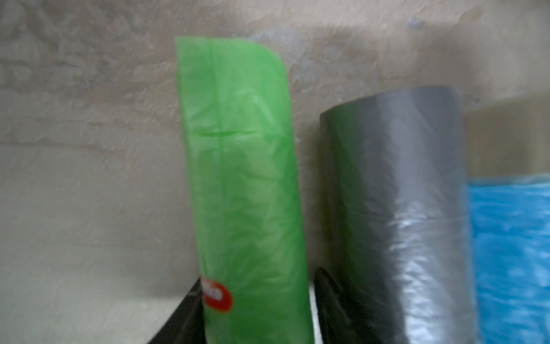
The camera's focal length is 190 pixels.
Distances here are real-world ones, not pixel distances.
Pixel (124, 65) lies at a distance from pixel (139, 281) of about 10 centimetres.
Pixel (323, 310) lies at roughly 7 centimetres from the camera.
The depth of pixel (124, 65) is 9 centimetres.
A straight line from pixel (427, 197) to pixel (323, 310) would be 5 centimetres long.
